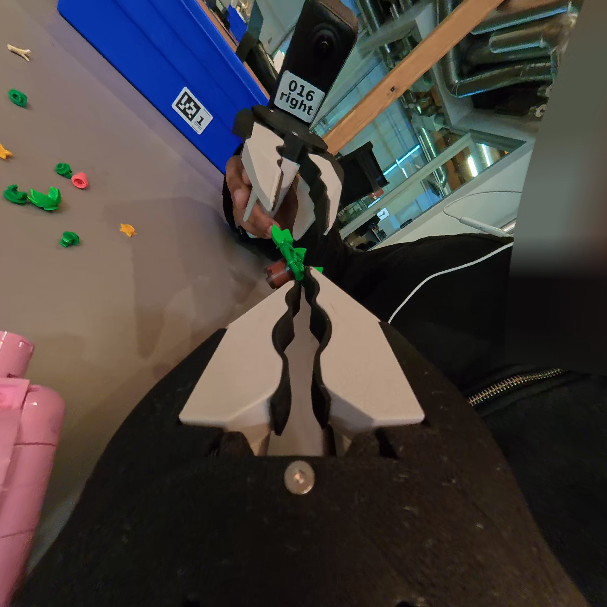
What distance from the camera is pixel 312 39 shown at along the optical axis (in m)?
0.194

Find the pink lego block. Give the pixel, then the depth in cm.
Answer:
[23, 443], 5.6 cm

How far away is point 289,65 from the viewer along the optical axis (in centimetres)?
21.0

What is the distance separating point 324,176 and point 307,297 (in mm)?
110

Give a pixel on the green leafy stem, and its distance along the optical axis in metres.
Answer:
[289, 251], 0.147 metres

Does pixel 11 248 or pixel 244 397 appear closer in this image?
pixel 244 397

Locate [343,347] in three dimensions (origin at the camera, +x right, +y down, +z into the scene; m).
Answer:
(0.014, 0.015, 0.086)

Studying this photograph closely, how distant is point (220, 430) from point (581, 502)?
20.8 centimetres

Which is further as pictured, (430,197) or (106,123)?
(430,197)

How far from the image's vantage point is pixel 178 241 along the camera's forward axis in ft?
0.704

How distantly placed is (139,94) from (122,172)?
178 millimetres

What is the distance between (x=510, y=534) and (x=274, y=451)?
154 millimetres

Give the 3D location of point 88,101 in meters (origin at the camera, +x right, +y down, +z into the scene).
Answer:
(-0.184, -0.173, 0.218)

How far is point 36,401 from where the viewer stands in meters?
0.062

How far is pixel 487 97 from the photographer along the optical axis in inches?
122.07

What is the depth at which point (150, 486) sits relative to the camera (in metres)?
0.052

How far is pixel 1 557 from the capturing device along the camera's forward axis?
0.047m

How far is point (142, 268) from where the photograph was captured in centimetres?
17.0
